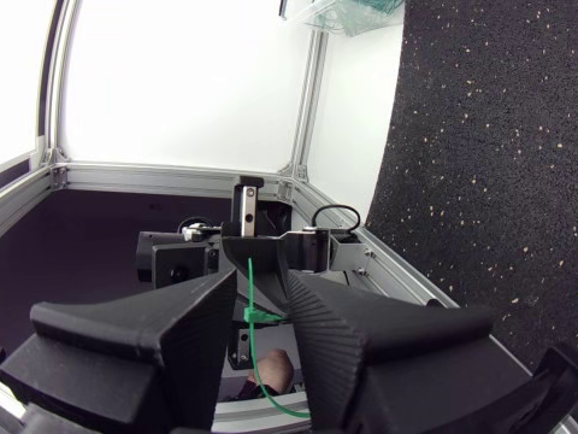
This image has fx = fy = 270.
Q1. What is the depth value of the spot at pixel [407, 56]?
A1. Estimated at 39.3 centimeters.

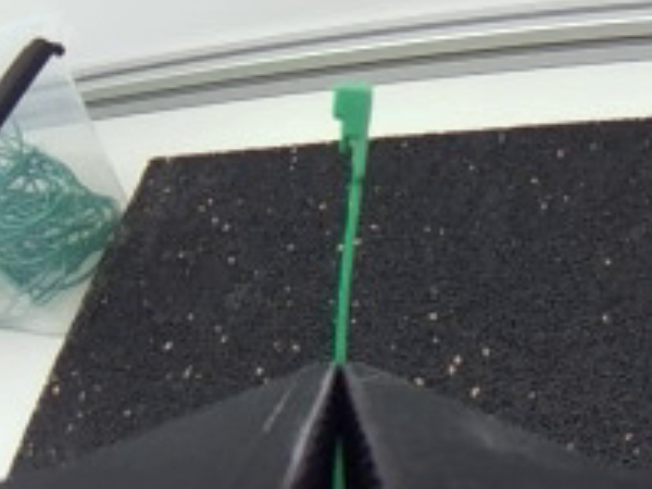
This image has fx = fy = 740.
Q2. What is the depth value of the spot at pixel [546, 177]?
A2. Estimated at 47.1 centimeters.

